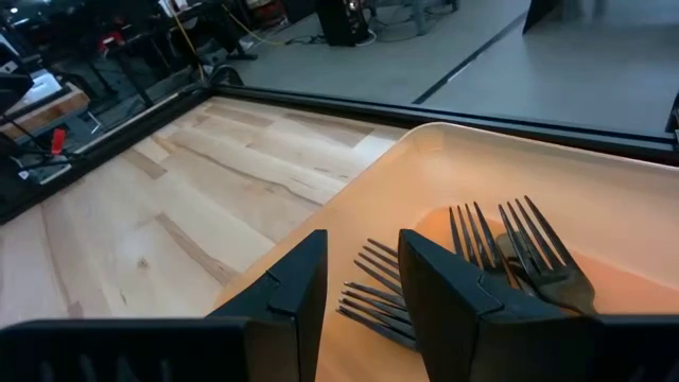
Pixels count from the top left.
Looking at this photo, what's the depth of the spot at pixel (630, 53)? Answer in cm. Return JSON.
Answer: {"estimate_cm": 188.5}
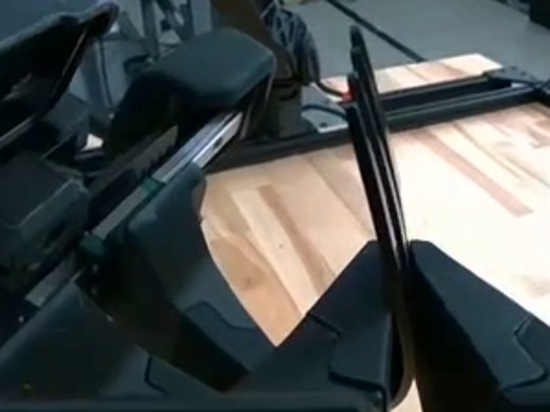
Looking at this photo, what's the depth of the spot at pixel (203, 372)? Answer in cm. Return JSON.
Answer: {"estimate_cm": 15.0}
